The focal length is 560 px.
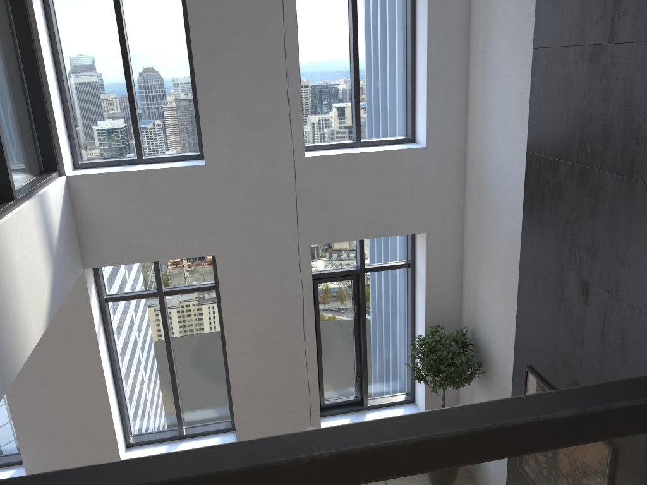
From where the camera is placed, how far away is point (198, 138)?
578 centimetres

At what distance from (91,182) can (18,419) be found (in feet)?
8.91

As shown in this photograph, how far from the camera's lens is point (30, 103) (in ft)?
16.5

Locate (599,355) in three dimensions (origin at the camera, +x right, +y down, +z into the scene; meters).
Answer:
(1.78, 0.73, 3.62)

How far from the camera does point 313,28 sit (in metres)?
5.79

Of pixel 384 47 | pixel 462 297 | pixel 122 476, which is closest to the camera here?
pixel 122 476

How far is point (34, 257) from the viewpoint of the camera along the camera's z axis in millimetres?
4234

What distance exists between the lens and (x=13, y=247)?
385 centimetres

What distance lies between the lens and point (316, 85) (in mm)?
5969

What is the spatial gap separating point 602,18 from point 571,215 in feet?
4.02

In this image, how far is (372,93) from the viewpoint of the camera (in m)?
6.11

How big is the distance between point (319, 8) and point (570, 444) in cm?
573

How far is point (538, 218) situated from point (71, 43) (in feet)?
15.0

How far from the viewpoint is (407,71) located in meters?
6.09

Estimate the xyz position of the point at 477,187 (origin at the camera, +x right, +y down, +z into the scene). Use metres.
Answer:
(1.60, -0.58, 5.84)

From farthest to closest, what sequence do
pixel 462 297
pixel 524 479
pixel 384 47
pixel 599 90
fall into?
pixel 462 297 → pixel 384 47 → pixel 599 90 → pixel 524 479

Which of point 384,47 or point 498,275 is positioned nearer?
point 498,275

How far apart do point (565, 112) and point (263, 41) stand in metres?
2.88

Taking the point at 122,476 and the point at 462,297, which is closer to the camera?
the point at 122,476

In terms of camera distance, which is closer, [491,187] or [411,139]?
[491,187]

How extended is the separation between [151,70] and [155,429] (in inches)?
165

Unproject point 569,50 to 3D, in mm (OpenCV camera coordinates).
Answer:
(1581, -1236, 3599)

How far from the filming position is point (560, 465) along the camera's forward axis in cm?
71
